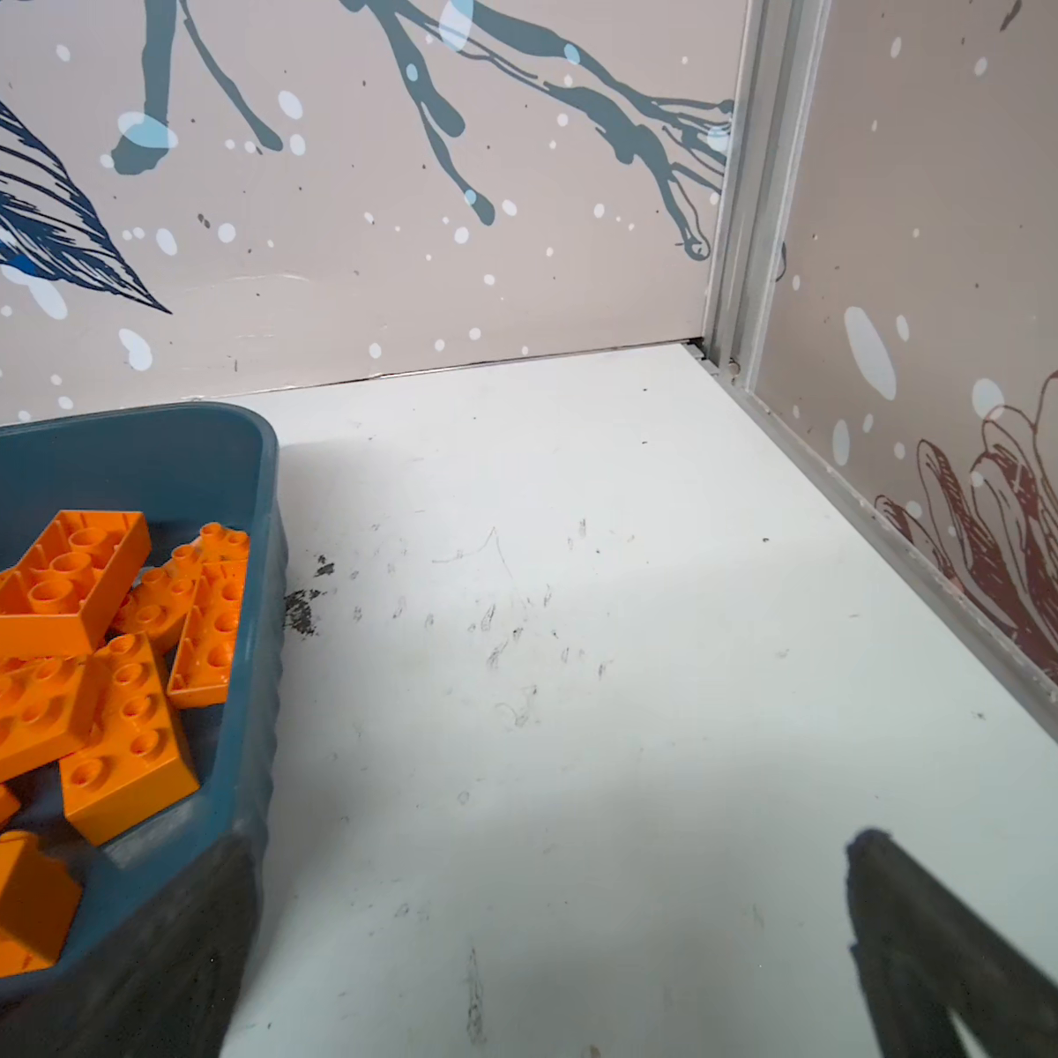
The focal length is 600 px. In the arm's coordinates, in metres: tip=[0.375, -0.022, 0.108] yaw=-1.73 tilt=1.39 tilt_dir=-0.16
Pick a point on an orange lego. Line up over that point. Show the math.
Orange lego: at (130, 777)
Where the gripper would land: (552, 1050)
Offset right in the picture: about -0.132 m
Offset up in the picture: about 0.060 m
Picture right, in the arm's axes = (cos(yaw), sin(yaw)) = (cos(-1.73), sin(-1.73)) = (-0.159, -0.987)
Picture up, in the arm's axes = (-sin(yaw), cos(yaw)) = (0.987, -0.159)
Move = offset right * picture right + offset up * picture up = -0.132 * (-0.159, -0.987) + 0.060 * (0.987, -0.159) = (0.080, 0.121) m
Target = tip + move = (0.375, -0.022) + (0.080, 0.121) = (0.455, 0.099) m
Distance to move = sqrt(0.080^2 + 0.121^2) = 0.145 m
Lined up before the move (within 0.02 m)? 0.145 >= 0.02, so no
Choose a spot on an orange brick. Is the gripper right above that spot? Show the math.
Orange brick: at (48, 614)
Where the gripper would land: (552, 1050)
Offset right in the picture: about -0.178 m
Offset up in the picture: about 0.106 m
Picture right, in the arm's axes = (cos(yaw), sin(yaw)) = (cos(-1.73), sin(-1.73)) = (-0.159, -0.987)
Picture up, in the arm's axes = (-sin(yaw), cos(yaw)) = (0.987, -0.159)
Move = offset right * picture right + offset up * picture up = -0.178 * (-0.159, -0.987) + 0.106 * (0.987, -0.159) = (0.133, 0.159) m
Target = tip + move = (0.375, -0.022) + (0.133, 0.159) = (0.508, 0.137) m
Distance to move = sqrt(0.133^2 + 0.159^2) = 0.207 m
Lined up (within 0.02 m)? 0.207 >= 0.02, so no
